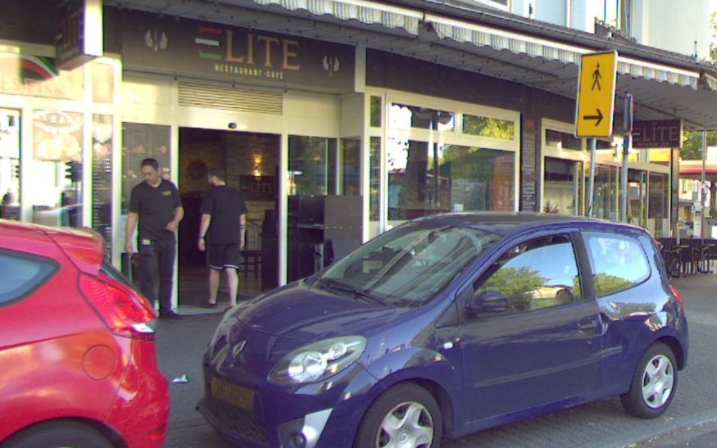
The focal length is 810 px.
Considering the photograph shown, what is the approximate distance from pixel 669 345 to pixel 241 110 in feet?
22.7

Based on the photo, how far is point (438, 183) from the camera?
66.5 feet

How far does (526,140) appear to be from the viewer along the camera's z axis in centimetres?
1379

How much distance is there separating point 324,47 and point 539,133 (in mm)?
4965

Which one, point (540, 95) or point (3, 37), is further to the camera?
point (540, 95)

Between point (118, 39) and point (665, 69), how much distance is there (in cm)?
736

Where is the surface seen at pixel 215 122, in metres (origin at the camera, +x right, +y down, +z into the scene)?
(-1.79, -1.26, 10.94)

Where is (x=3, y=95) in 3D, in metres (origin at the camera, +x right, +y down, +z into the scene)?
(-3.54, -1.27, 9.06)

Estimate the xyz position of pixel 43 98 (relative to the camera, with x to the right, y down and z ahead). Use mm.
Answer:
(-3228, -1267, 9247)

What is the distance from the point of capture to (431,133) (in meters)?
12.1

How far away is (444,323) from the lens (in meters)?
4.70

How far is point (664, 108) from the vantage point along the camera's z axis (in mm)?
17032

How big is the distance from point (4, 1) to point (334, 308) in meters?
6.04

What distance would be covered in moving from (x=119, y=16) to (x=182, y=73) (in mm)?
1279

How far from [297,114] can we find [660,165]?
11357mm

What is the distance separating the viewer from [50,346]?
376 centimetres

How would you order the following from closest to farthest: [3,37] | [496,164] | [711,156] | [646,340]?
[646,340]
[3,37]
[496,164]
[711,156]

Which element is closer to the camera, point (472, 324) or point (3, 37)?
point (472, 324)

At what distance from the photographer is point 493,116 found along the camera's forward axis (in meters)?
13.7

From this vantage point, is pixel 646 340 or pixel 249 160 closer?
pixel 646 340

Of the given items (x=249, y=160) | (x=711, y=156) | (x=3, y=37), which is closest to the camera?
(x=3, y=37)

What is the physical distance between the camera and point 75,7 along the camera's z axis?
828cm

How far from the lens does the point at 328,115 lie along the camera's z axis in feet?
38.7
